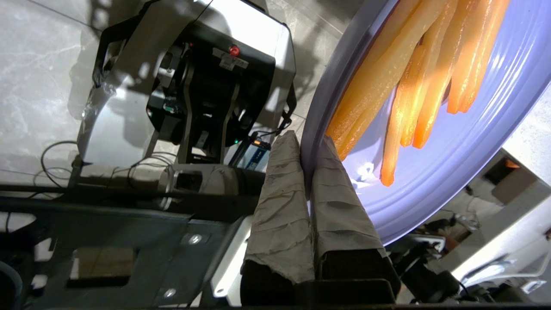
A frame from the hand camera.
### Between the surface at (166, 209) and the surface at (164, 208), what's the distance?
0.2 cm

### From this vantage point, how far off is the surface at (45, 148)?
98.6 cm

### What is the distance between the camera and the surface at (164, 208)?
27.9 cm

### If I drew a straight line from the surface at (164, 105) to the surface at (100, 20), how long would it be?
30.2 cm

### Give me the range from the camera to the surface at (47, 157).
100.8 cm

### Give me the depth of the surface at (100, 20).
82.4 cm

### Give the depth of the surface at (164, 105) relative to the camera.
86.9 cm

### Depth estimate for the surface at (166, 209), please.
28.0 cm

